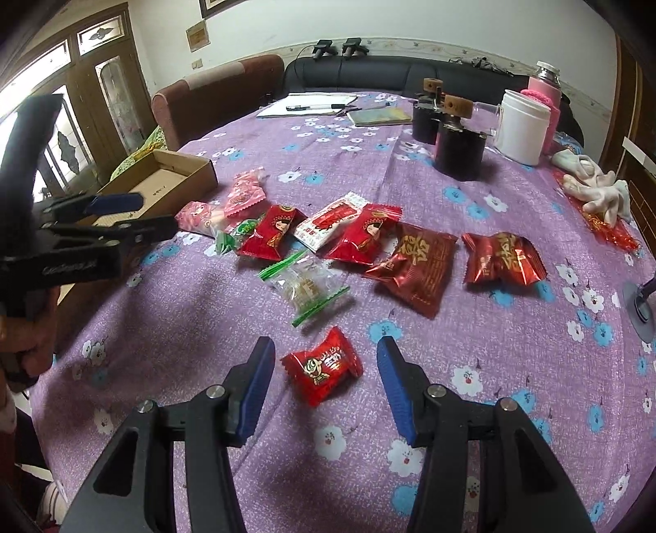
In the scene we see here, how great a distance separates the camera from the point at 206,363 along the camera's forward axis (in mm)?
141

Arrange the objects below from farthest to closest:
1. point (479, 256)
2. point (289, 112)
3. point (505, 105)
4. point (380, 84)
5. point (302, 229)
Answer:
1. point (380, 84)
2. point (289, 112)
3. point (505, 105)
4. point (302, 229)
5. point (479, 256)

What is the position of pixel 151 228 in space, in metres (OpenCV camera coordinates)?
(-0.114, -0.031, 0.134)

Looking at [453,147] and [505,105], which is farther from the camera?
[505,105]

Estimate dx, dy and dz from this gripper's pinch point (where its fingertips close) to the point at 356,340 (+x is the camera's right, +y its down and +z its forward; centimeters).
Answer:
(1.6, 0.1, 1.5)

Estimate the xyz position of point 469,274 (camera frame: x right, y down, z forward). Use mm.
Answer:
(99, -1, 155)

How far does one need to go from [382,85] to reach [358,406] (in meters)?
1.475

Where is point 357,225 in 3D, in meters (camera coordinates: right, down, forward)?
(0.023, -0.037, 0.180)

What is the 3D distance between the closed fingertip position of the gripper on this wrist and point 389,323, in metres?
0.043

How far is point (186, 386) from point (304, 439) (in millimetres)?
81

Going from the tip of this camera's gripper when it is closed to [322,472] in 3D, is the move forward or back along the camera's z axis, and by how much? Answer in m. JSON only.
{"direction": "back", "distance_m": 0.031}

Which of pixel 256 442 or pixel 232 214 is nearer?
pixel 256 442

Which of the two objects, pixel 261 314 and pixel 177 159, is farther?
pixel 177 159

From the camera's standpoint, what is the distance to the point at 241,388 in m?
0.078

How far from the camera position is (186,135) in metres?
1.063

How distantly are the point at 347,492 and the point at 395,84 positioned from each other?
1.511 metres

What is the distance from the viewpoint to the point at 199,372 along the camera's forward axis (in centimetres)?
13.7

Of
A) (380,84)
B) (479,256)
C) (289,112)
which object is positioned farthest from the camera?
(380,84)

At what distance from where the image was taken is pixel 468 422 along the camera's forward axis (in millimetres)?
63

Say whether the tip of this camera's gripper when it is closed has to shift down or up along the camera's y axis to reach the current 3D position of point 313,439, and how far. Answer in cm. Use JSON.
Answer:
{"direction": "down", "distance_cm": 4.7}

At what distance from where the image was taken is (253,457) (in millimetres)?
104

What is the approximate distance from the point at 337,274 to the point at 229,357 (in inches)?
3.59

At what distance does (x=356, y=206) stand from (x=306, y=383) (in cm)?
15.3

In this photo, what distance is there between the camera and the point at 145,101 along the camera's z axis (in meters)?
1.938

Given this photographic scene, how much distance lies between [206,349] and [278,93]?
175.0cm

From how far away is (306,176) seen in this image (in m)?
0.263

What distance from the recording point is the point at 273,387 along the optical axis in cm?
13.0
